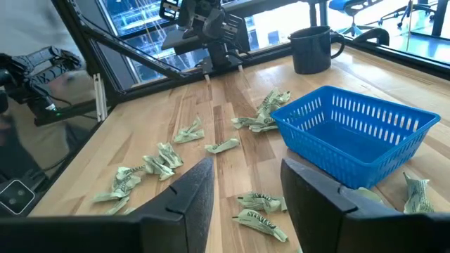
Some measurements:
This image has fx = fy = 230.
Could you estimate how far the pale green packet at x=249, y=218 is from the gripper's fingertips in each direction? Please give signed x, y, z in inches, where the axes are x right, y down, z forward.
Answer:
(0.5, 3.2, 5.6)
